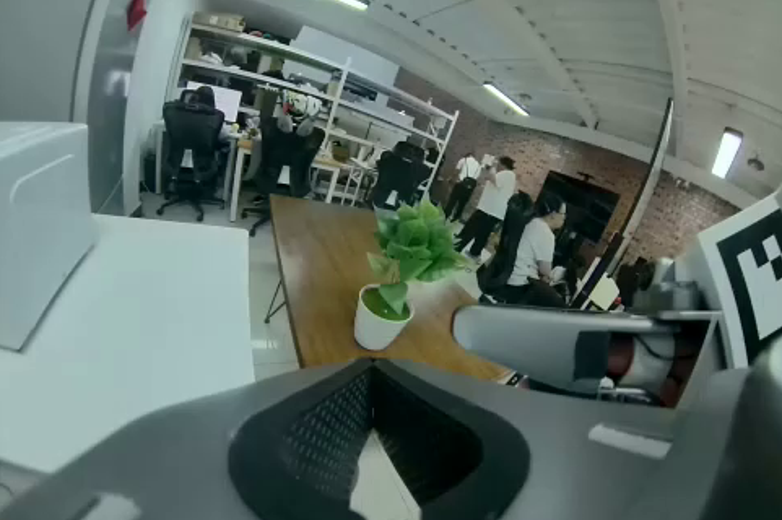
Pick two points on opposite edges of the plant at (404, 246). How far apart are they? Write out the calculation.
Real span ≈ 14.4 cm
Edges: (377, 213), (431, 280)
Apparent span = √((431 - 377)² + (280 - 213)²) = 86 px
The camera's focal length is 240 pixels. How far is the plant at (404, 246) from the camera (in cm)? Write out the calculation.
Distance = focal length × real span / apparent span = 240 × 14.4 / 86 = 40.2 cm
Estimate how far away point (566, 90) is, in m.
2.675
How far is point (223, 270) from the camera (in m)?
0.470
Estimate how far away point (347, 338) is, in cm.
46.1
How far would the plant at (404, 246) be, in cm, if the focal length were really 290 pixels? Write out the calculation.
Distance = focal length × real span / apparent span = 290 × 14.4 / 86 = 48.6 cm
